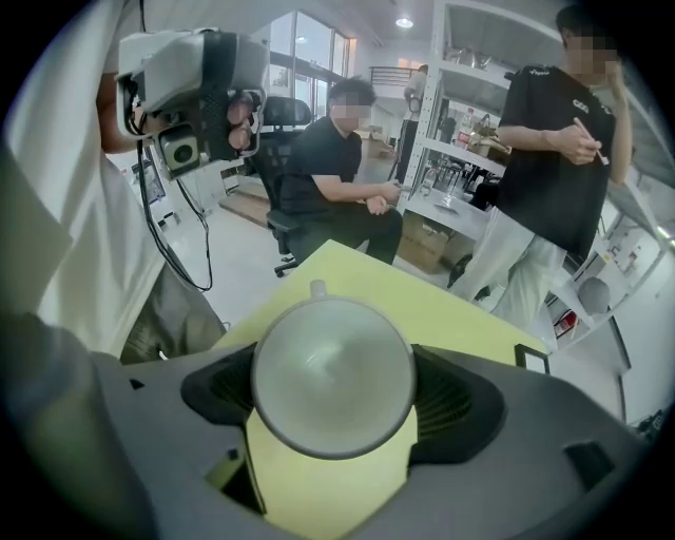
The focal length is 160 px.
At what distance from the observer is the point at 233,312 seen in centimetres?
106.3

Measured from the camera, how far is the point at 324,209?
79.4 cm

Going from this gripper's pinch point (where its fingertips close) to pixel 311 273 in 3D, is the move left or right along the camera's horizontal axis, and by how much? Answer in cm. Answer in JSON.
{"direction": "left", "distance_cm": 3.9}

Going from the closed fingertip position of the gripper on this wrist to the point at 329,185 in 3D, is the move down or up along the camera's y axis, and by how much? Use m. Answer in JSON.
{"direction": "up", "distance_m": 0.456}

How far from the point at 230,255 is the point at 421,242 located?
1.75 metres

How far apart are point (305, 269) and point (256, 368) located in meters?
0.24

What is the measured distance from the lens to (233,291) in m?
1.19

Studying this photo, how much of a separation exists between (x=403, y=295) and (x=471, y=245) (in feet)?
3.81

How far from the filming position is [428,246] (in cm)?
102.6

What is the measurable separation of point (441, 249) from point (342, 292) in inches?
40.37

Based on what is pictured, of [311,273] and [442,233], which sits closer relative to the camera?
[311,273]

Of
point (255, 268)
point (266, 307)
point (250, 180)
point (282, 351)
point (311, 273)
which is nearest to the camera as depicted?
point (282, 351)

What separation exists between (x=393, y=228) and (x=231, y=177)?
3.08 m

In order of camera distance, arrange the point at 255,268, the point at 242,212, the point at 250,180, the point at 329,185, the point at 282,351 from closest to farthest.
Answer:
the point at 282,351 → the point at 329,185 → the point at 255,268 → the point at 242,212 → the point at 250,180

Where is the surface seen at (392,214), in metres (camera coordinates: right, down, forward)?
(0.338, -0.299, 0.874)

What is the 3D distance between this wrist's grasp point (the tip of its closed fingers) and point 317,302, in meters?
0.03

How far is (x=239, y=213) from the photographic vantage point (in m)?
1.89

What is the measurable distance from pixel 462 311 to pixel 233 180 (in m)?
3.52

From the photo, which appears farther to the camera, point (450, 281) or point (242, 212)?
point (242, 212)

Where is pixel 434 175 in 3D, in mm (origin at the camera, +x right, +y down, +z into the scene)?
(628, -573, 831)

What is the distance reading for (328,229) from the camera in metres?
0.77

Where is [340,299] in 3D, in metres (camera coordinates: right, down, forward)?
(0.003, 0.022, 0.100)

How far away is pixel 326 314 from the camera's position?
0.324 feet

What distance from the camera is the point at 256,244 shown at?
5.160ft

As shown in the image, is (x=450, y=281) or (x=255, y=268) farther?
(x=255, y=268)

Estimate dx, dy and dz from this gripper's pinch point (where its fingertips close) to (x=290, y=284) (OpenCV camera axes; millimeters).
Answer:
(-76, -18, 178)

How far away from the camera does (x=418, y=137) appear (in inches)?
24.96
